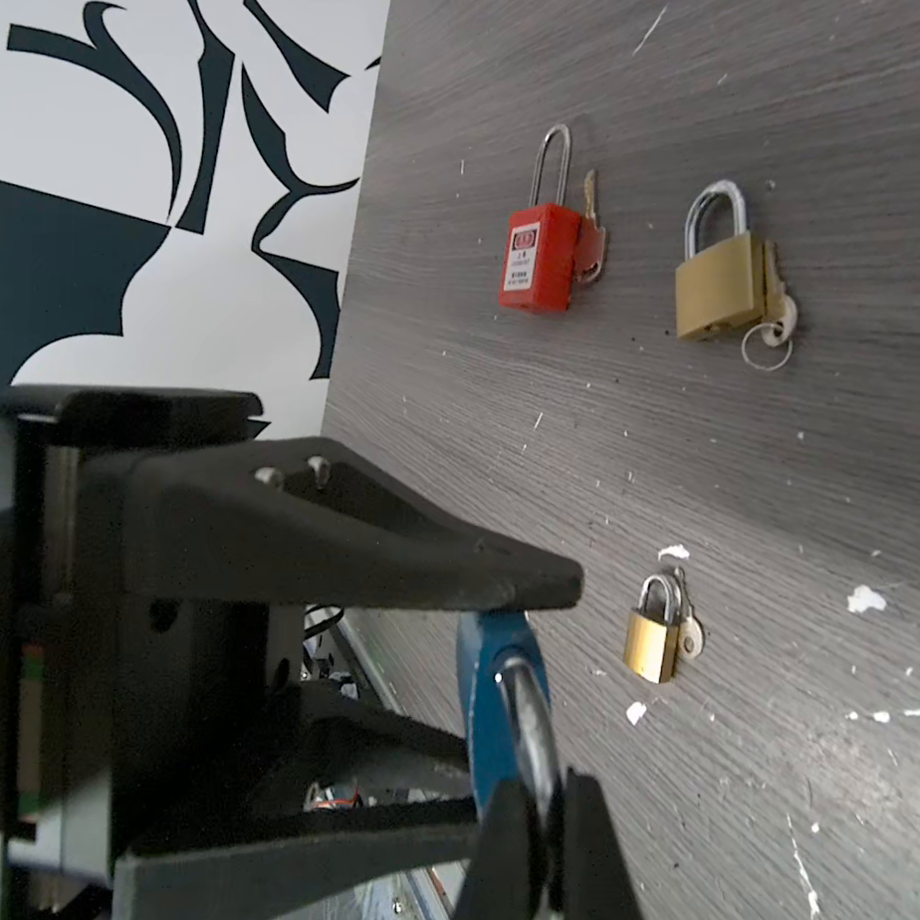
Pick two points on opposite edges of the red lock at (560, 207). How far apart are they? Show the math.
Actual span ≈ 8.3 cm
Edge pixels: (545, 312), (571, 137)
Apparent span = √((571 − 545)² + (312 − 137)²) = 177 px
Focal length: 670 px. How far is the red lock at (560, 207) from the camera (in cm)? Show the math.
Distance = focal length × actual span ÷ apparent span = 670 × 8.3 ÷ 177 = 31.4 cm
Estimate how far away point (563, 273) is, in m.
0.325
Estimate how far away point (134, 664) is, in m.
0.118
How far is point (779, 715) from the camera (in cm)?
20.6
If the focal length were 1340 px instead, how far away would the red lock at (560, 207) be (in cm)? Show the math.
Distance = focal length × actual span ÷ apparent span = 1340 × 8.3 ÷ 177 = 62.8 cm
